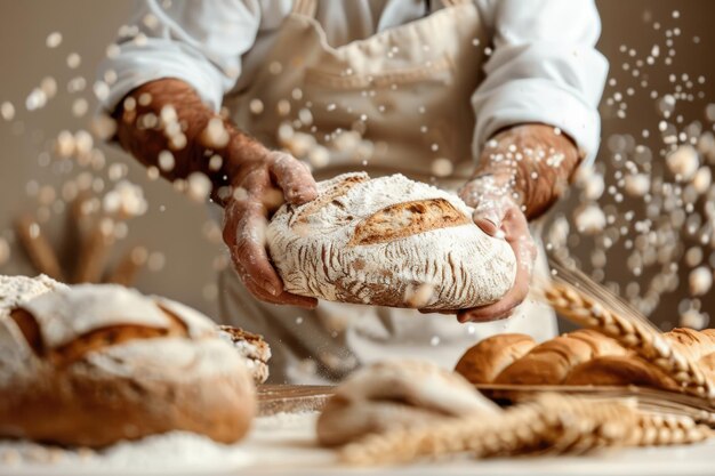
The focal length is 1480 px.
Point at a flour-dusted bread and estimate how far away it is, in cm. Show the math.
Position in the image: (388, 247)
Edges: (267, 231), (514, 265)
Apparent size = sqrt((514 - 267)^2 + (265 - 231)^2) = 249 px
Actual size: about 24.0 cm
Depth = focal length * actual size / apparent size = 1480 * 24.0 / 249 = 142.7 cm
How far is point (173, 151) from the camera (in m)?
1.779
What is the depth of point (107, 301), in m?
1.079
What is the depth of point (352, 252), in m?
1.412
